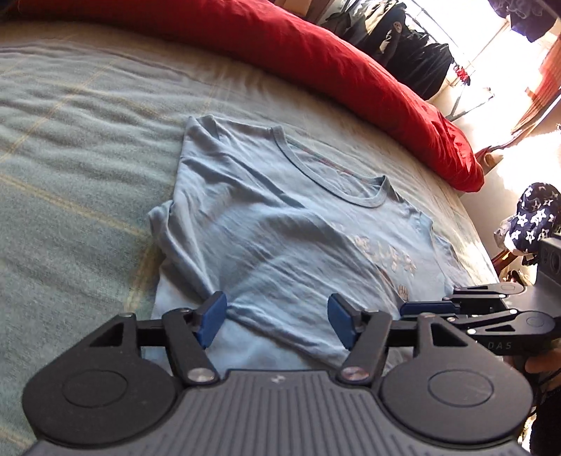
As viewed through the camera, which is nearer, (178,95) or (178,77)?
(178,95)

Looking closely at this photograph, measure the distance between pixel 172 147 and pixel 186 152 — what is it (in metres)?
0.018

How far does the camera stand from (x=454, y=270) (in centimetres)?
36.5

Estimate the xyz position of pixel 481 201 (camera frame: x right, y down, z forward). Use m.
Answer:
(1.532, -0.267, 1.516)

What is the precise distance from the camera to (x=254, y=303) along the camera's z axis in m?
0.164

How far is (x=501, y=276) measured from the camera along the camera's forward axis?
0.981 meters

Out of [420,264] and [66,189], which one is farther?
[420,264]

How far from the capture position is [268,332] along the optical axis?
0.516 feet

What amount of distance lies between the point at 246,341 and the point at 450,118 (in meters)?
2.698

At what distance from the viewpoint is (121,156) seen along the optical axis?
184 millimetres

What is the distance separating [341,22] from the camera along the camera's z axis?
131.6cm

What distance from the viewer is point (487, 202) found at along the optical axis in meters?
1.460

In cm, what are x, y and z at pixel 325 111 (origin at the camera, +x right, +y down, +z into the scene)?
(9.9, -26.3, 49.6)

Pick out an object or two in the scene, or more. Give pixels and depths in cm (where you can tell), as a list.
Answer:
- long red duvet (316, 59): 46.3 cm
- light blue T-shirt (272, 224): 21.4 cm
- bed (76, 168): 15.3 cm
- rack (404, 38)

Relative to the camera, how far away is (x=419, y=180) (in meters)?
0.563

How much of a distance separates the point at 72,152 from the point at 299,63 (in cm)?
47.8

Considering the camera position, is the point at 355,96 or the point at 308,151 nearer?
the point at 308,151

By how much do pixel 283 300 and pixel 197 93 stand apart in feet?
0.964
